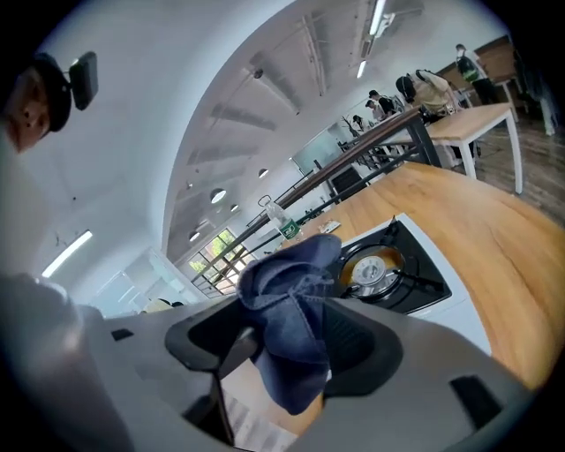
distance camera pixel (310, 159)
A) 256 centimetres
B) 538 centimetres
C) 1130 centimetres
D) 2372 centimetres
B) 538 centimetres
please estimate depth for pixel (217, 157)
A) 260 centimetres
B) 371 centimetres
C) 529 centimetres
B) 371 centimetres
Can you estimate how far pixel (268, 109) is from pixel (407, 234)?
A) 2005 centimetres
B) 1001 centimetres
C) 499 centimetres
C) 499 centimetres
